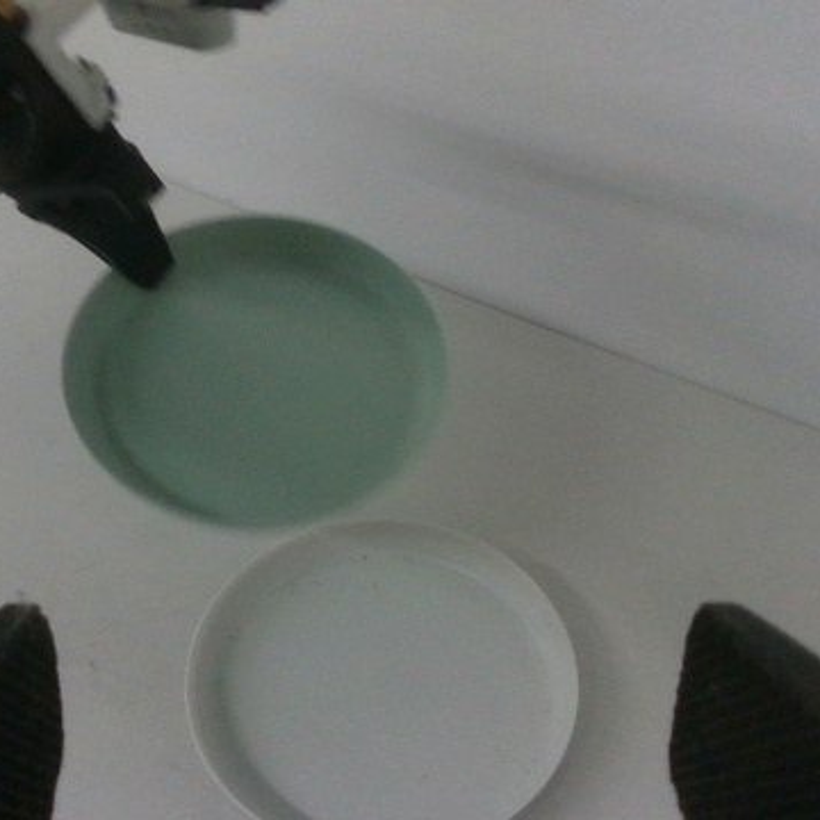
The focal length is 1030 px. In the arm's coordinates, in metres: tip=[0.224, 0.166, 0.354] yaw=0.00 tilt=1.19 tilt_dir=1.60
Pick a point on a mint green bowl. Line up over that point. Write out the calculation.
Mint green bowl: pixel (253, 374)
Where the gripper would land: below the picture
Gap right in the picture ≈ -0.050 m
Gap up in the picture ≈ 0.323 m
Picture right, in the arm's axes = (cos(yaw), sin(yaw)) = (cos(0.00), sin(0.00)) = (1.000, 0.000)
Picture up, in the arm's axes = (-sin(yaw), cos(yaw)) = (0.000, 1.000)
Move = gap right * picture right + gap up * picture up = -0.050 * (1.000, 0.000) + 0.323 * (0.000, 1.000) = (-0.050, 0.323) m
Target = tip + move = (0.224, 0.166) + (-0.050, 0.323) = (0.174, 0.489) m
Distance to move = sqrt((-0.050)^2 + 0.323^2) = 0.327 m
Lined up already (within 0.02 m)? 0.327 >= 0.02, so no
